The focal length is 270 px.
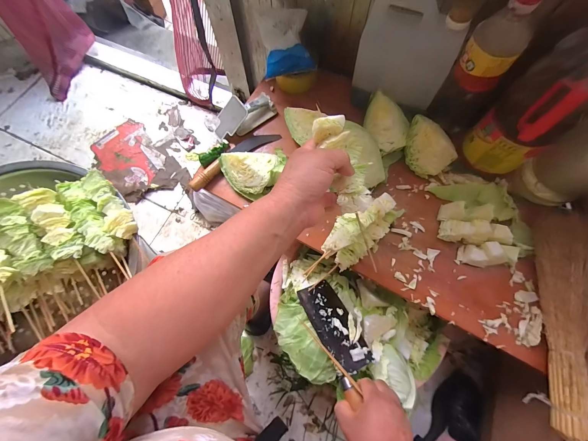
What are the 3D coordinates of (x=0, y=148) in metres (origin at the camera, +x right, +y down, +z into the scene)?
(-1.021, -0.249, 0.927)

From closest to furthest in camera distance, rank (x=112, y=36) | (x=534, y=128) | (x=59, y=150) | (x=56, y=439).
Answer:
(x=56, y=439) → (x=534, y=128) → (x=59, y=150) → (x=112, y=36)

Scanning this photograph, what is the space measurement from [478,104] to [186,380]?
0.648 m

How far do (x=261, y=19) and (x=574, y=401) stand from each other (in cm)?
86.9

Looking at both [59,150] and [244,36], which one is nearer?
[244,36]

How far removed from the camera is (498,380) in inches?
23.80

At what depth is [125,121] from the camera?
3.203 ft

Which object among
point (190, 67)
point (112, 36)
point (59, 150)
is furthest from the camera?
point (112, 36)

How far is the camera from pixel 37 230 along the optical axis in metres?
0.433

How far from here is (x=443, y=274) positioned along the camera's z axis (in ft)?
1.630

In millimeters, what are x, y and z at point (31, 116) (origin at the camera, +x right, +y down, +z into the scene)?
(-958, -381, 975)

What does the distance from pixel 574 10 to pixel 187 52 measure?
872mm

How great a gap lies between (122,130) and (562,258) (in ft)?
4.119

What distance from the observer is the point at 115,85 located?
3.393 feet

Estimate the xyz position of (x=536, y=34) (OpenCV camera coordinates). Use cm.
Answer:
(38.1, -29.3, 42.0)

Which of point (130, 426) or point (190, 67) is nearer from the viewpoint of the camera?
point (130, 426)

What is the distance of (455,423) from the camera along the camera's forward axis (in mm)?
585

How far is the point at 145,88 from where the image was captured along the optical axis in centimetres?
104.2

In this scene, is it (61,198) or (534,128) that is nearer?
(534,128)

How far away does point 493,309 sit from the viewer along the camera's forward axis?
0.475m

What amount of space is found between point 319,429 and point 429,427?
267mm

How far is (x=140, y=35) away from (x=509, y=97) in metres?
1.664

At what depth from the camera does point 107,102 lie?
3.343 feet
